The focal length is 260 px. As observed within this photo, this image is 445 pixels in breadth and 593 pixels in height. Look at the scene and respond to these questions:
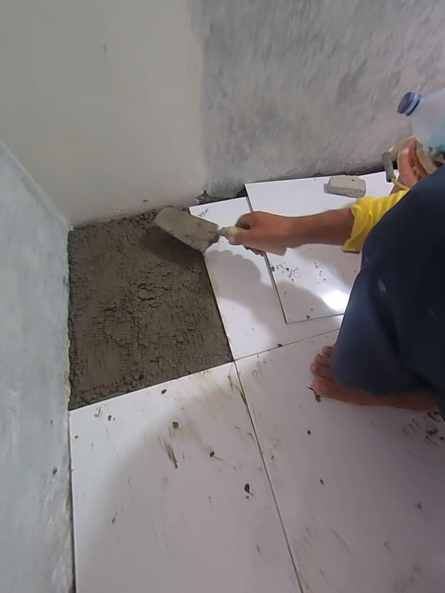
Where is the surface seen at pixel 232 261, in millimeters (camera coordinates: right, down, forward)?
(25, -85, 590)

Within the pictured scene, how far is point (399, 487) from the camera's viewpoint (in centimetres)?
44.2

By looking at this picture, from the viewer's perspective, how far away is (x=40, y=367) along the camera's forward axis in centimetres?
42.3

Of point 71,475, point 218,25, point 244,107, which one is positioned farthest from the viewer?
point 244,107

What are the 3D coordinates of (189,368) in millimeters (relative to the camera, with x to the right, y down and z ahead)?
(-61, 133, 508)

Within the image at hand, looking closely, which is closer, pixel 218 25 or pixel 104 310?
pixel 218 25

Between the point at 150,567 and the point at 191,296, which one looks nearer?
the point at 150,567

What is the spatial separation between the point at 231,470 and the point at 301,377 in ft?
0.645

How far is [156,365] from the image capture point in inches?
19.93

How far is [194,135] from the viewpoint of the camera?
0.521 meters

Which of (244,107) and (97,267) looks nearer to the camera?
(244,107)

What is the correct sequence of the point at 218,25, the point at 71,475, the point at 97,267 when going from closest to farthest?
1. the point at 218,25
2. the point at 71,475
3. the point at 97,267

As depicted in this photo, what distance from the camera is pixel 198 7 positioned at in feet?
1.124

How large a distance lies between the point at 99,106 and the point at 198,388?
0.534 metres

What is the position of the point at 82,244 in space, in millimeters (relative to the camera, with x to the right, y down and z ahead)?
(-322, -124, 600)

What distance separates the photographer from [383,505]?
1.417 feet

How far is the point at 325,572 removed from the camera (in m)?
0.399

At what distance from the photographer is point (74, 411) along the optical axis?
1.551 feet

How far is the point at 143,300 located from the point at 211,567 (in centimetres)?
44.0

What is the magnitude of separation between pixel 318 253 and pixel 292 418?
360mm

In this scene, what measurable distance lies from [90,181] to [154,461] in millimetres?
571

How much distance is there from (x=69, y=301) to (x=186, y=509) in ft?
1.418

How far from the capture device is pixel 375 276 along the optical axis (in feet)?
0.696
